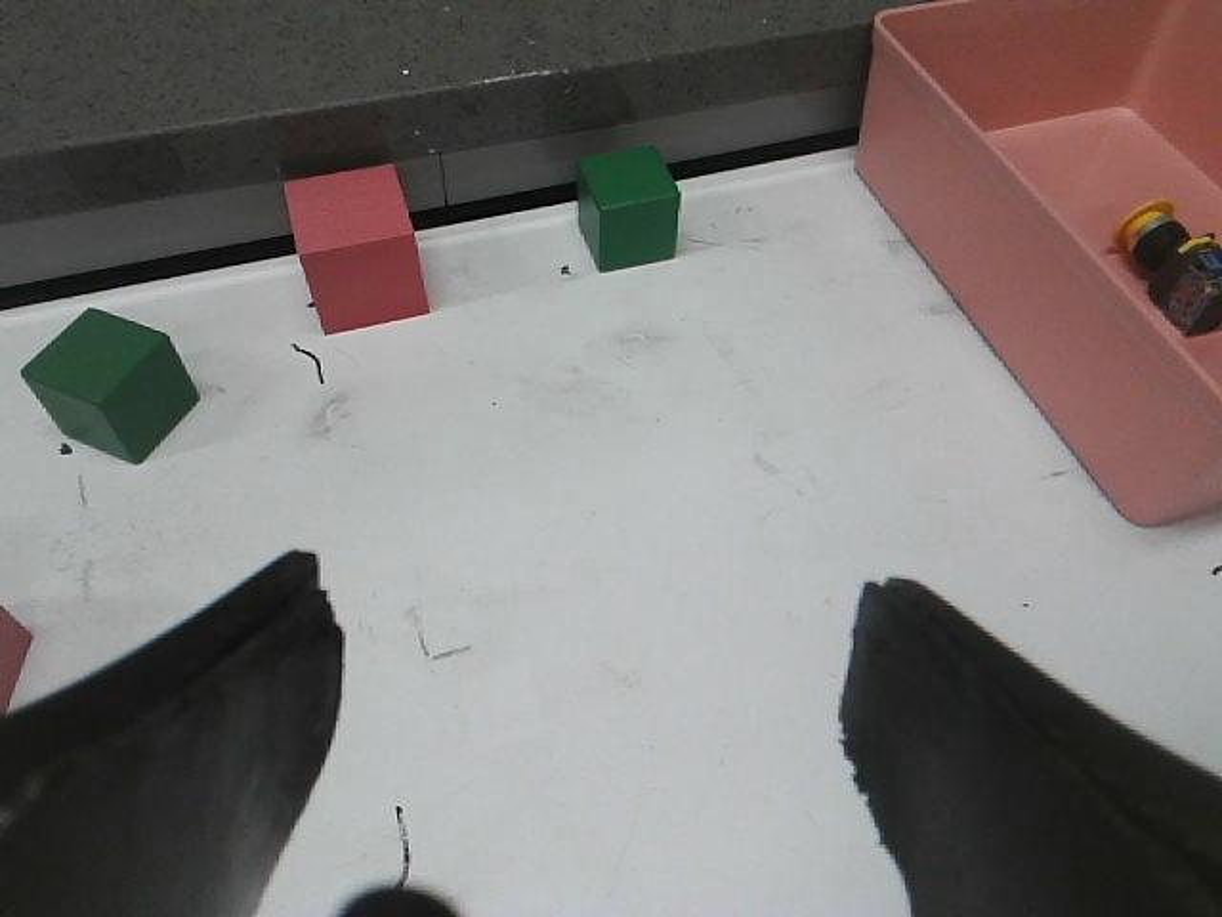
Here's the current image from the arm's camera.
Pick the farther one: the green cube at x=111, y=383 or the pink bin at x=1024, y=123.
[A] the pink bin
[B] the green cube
[A] the pink bin
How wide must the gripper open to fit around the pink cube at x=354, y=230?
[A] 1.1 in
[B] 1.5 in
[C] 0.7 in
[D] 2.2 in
[D] 2.2 in
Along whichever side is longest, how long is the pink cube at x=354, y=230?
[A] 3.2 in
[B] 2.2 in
[A] 3.2 in
